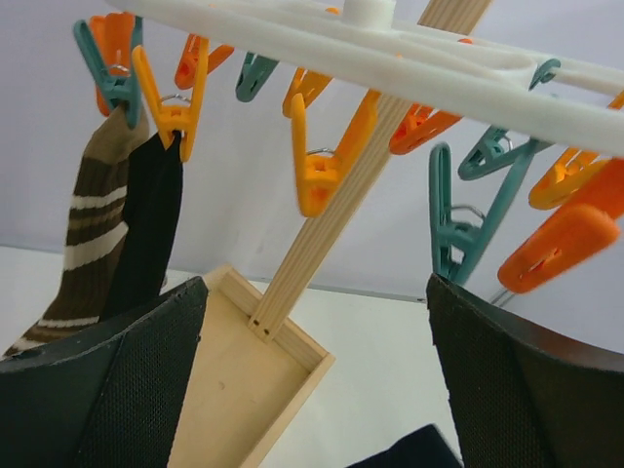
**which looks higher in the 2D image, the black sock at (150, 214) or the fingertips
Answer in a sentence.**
In the 2D image, the black sock at (150, 214) appears higher than the fingertips.

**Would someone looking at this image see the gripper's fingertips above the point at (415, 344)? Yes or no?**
Yes.

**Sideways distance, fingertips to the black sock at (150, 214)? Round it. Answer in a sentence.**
Compared with the fingertips, the black sock at (150, 214) sits off to the side by 8 cm to the left.

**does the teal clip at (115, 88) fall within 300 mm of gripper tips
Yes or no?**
Yes

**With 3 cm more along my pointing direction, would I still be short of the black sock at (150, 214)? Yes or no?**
Yes

